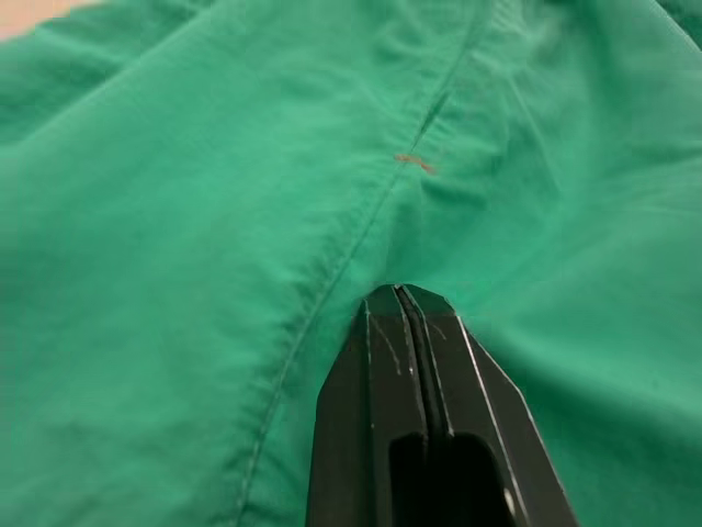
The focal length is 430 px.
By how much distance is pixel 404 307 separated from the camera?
0.076m

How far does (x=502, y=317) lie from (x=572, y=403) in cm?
2.2

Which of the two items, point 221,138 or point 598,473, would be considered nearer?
point 598,473

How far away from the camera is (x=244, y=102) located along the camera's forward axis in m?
0.110

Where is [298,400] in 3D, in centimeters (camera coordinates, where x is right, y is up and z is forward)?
(-0.9, -2.4, 7.5)

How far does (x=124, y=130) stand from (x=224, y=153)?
0.022 meters

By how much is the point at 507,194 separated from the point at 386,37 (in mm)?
59

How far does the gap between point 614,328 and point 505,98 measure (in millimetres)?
70

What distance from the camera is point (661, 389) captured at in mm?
79

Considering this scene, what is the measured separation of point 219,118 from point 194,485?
8.1 cm

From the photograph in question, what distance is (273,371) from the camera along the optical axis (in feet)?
0.250

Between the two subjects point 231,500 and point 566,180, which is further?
point 566,180

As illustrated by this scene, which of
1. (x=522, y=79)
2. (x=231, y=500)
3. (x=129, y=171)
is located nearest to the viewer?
(x=231, y=500)

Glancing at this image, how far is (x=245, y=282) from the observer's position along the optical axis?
8.4cm

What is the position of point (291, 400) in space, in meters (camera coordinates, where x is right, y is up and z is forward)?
(-0.010, -0.024, 0.075)

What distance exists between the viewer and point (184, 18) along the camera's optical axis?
0.368ft

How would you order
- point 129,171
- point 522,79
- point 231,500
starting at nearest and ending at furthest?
point 231,500 → point 129,171 → point 522,79

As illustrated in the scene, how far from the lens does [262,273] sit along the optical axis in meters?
0.085

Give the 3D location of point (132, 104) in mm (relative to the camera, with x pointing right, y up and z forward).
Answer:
(-51, 37, 99)

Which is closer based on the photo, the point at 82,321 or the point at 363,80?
the point at 82,321

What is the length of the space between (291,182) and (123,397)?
2.16 inches

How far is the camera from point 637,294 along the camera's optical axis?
9.5 cm

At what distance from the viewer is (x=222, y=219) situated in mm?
92
